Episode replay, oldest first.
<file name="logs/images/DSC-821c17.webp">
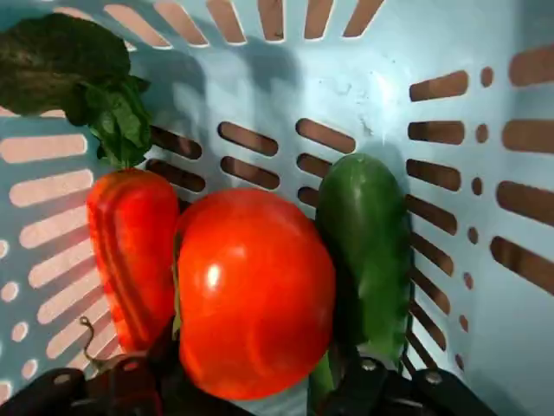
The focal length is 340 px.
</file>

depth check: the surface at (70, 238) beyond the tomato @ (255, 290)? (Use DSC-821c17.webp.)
Yes.

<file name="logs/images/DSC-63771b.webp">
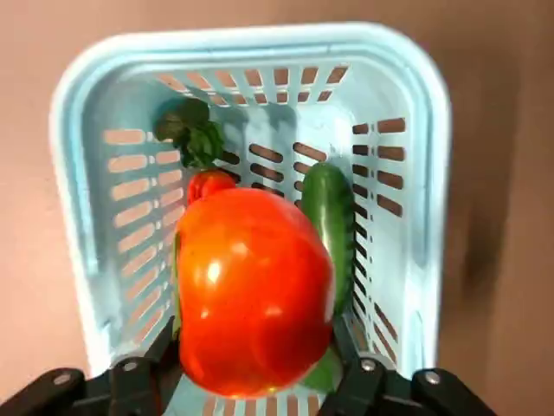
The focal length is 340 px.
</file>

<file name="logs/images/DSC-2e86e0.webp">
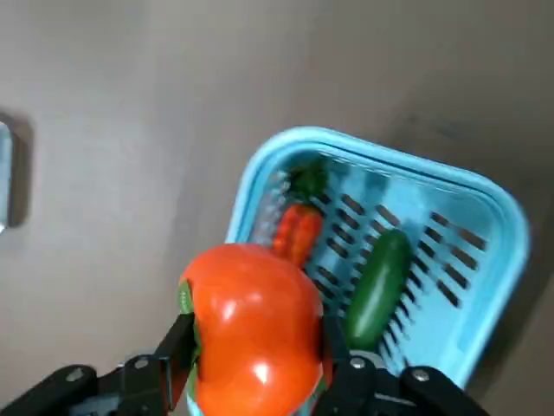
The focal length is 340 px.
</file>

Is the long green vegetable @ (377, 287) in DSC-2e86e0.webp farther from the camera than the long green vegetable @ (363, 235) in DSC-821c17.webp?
Yes.

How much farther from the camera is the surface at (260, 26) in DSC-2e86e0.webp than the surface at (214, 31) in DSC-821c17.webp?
0.220 meters.

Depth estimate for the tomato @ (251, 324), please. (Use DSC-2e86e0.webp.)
Around 0.135 meters.

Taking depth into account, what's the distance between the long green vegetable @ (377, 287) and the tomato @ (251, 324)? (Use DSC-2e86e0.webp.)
Around 0.249 meters.

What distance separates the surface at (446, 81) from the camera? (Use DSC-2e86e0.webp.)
Around 0.345 meters.

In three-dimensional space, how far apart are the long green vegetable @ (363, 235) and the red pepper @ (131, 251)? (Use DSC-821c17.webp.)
Around 0.105 meters.

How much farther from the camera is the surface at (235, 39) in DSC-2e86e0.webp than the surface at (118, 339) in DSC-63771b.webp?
0.162 meters.

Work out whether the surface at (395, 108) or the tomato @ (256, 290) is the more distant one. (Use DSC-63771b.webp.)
The surface at (395, 108).

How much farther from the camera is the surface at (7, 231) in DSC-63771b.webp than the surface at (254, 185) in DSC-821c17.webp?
0.154 meters.

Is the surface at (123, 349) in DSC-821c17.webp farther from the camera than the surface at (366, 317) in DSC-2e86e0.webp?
No.

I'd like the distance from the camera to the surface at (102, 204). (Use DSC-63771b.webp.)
Around 0.187 meters.

